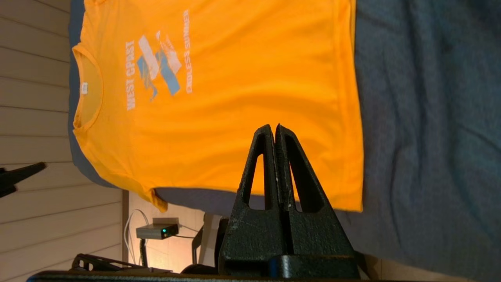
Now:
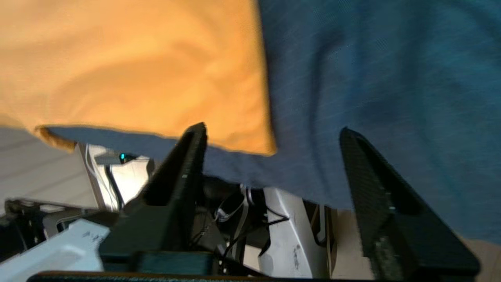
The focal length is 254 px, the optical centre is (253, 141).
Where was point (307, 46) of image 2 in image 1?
[389, 146]
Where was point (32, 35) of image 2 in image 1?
[189, 126]
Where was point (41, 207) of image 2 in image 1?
[111, 263]
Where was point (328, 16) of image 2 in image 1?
[401, 132]
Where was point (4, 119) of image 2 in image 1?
[124, 180]
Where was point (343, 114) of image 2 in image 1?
[411, 185]
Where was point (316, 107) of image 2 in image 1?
[394, 181]
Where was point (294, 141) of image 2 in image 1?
[377, 202]
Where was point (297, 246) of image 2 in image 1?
out of view
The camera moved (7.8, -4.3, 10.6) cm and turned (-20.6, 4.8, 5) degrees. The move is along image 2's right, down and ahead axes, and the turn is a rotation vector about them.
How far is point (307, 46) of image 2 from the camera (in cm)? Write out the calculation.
Match in image 1: (389, 146)
Lens distortion: small
Without the rotation = (389, 146) rotated by (20.6, -4.8, -5) degrees = (366, 41)
Parallax in x = 366 - 307 = 59 px
Pixels from centre = 366 - 253 = 113 px
Depth = (focal length · move right - pixels from centre · move ahead) / parallax = (254 · 7.8 - 113 · 10.6) / 59 = (1981.2 - 1197.8) / 59 = 783.4 / 59 = 13.3 cm
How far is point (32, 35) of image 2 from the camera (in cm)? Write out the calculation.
Match in image 1: (189, 126)
Lens distortion: small
Without the rotation = (189, 126) rotated by (20.6, -4.8, -5) degrees = (153, 34)
Parallax in x = 153 - 32 = 121 px
Pixels from centre = 153 - 253 = -100 px
Depth = (focal length · move right - pixels from centre · move ahead) / parallax = (254 · 7.8 - (-100) · 10.6) / 121 = (1981.2 - (-1060)) / 121 = 3041.2 / 121 = 25.1 cm
